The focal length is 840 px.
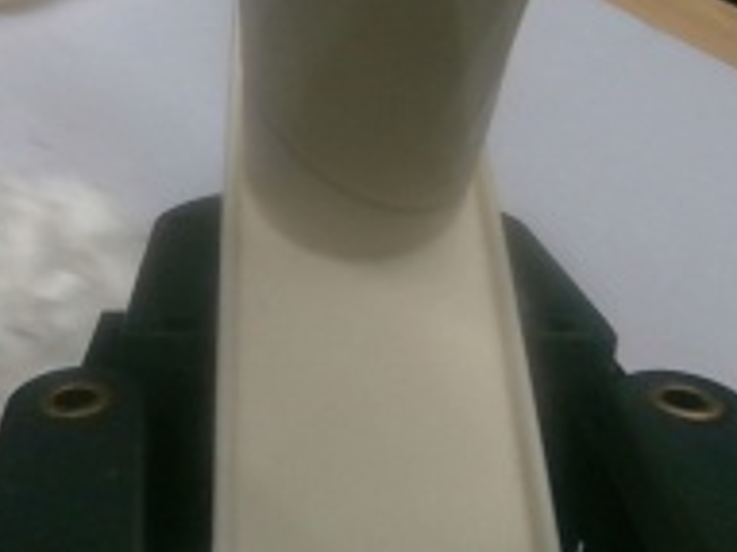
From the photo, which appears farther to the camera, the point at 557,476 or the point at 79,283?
the point at 79,283

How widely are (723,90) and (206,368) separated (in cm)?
36.5

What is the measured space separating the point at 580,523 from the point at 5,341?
19.3 cm

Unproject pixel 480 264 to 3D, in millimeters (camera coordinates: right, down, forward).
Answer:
(11, -1, 88)

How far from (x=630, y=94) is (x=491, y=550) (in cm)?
33.4

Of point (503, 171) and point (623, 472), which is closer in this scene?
point (623, 472)

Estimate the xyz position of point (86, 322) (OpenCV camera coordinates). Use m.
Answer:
(-0.082, 0.014, 0.237)

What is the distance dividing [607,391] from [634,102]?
317 mm

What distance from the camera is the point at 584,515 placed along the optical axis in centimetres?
8.0

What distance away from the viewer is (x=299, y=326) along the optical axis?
0.267ft

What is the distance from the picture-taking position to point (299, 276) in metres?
0.084

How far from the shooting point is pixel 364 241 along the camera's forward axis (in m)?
0.086

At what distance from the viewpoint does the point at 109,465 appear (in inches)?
2.49

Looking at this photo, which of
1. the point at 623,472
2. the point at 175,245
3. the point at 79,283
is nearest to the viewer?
the point at 623,472

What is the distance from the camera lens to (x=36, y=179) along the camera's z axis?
0.896 feet

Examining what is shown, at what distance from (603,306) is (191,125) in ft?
0.519

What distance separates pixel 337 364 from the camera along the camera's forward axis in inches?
3.14

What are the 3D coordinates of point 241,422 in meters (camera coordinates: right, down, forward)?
(-0.012, 0.013, 0.075)

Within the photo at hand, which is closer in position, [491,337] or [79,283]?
[491,337]

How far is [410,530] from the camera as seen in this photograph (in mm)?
72

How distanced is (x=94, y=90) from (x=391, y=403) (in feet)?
0.873

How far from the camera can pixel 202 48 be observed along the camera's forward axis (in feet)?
1.111

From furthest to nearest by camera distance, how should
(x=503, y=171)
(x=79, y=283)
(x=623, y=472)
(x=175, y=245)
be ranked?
(x=503, y=171) > (x=79, y=283) > (x=175, y=245) > (x=623, y=472)
